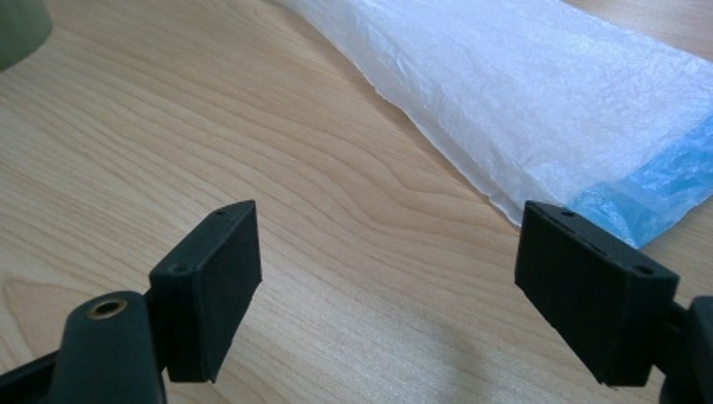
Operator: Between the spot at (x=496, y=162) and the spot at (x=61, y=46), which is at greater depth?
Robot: the spot at (x=61, y=46)
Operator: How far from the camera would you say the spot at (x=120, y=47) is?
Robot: approximately 24.6 cm
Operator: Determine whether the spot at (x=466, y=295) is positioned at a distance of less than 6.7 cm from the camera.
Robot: no
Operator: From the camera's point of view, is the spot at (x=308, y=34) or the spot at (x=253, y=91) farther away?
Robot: the spot at (x=308, y=34)
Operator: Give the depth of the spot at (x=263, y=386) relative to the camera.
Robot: approximately 11.2 cm
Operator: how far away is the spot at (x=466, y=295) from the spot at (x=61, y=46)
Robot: approximately 30.0 cm
